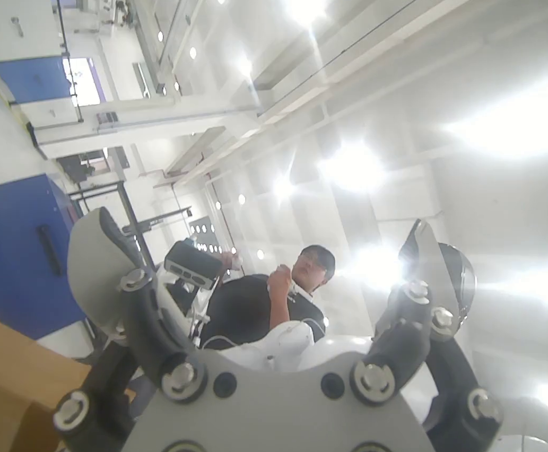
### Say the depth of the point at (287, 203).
around 6.10 m

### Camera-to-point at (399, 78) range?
around 4.00 m

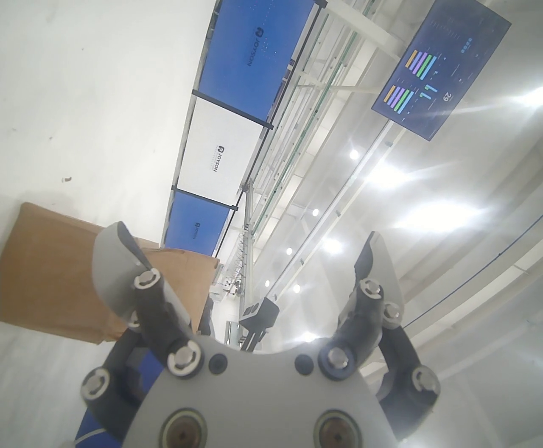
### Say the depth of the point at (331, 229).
around 5.28 m

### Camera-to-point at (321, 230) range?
around 5.46 m

